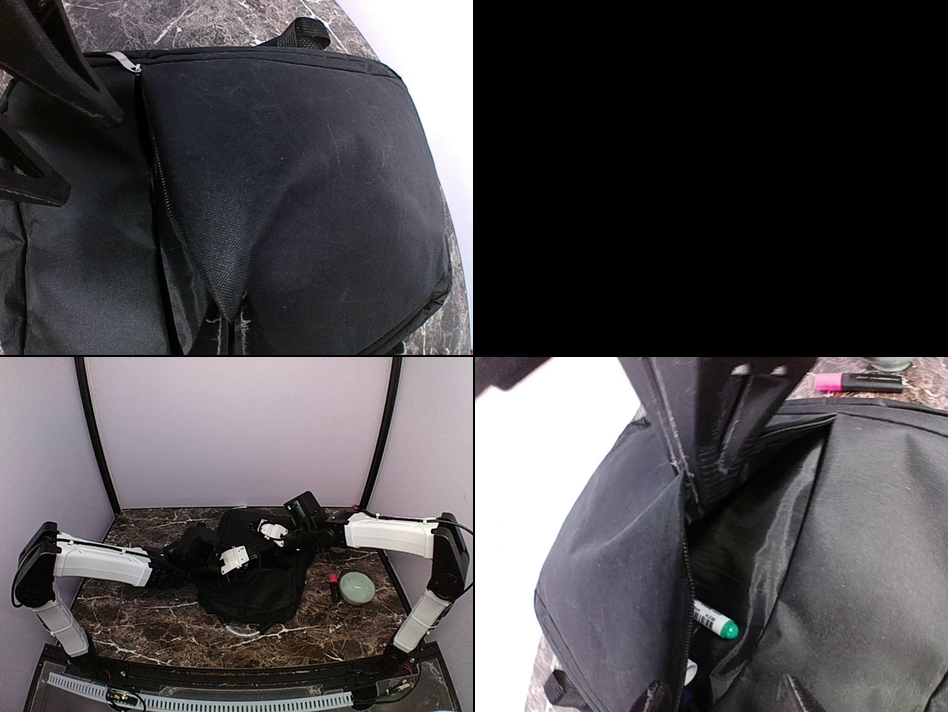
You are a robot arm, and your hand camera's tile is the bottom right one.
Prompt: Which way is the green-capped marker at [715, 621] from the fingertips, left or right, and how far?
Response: Left: 4 millimetres

